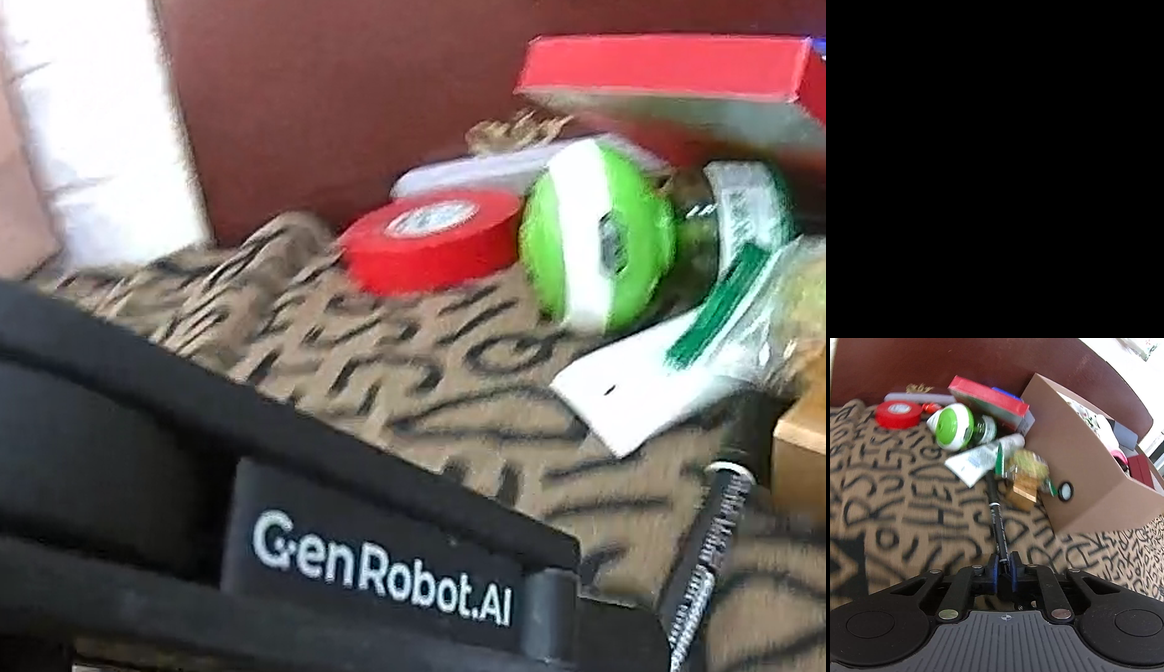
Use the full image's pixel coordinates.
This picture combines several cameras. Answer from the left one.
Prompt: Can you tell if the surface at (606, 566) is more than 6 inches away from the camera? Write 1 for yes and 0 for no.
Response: 1

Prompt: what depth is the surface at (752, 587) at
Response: 7.2 inches

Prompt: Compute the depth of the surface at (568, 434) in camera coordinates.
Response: 9.8 inches

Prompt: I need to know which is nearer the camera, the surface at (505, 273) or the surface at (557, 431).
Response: the surface at (557, 431)

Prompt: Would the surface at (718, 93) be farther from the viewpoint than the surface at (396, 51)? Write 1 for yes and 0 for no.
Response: 0

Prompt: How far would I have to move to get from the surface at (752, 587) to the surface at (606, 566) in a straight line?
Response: 1.3 inches

